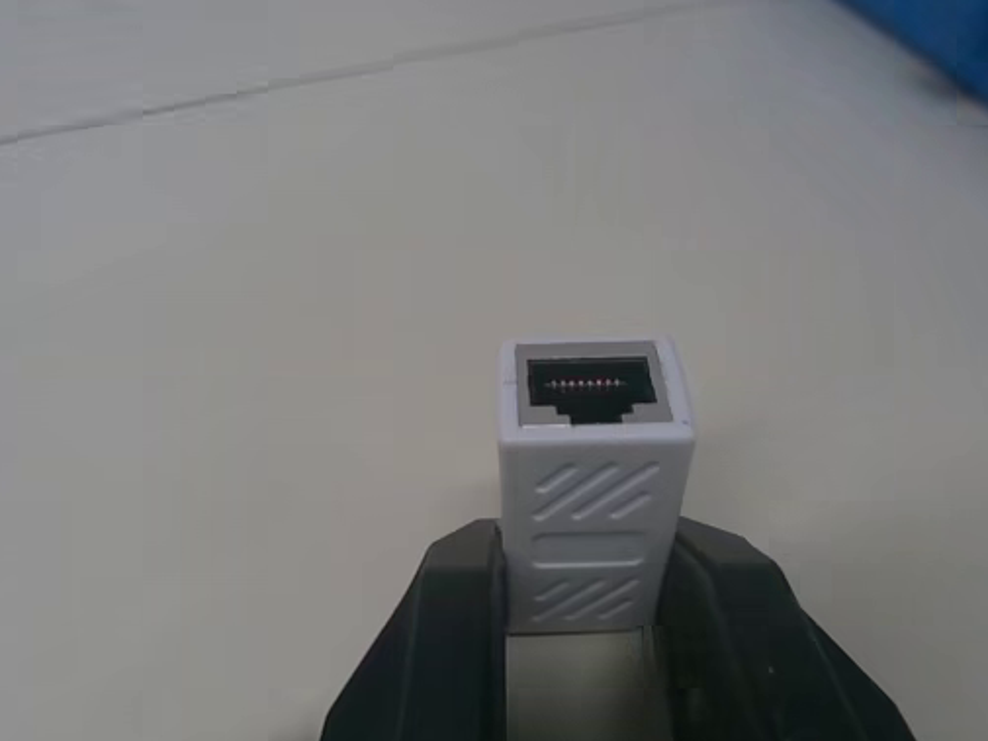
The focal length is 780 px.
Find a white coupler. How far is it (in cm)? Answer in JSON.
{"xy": [595, 479], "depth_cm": 8.0}
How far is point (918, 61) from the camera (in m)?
0.20
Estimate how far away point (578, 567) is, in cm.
8.8
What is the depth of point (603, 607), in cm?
9.3
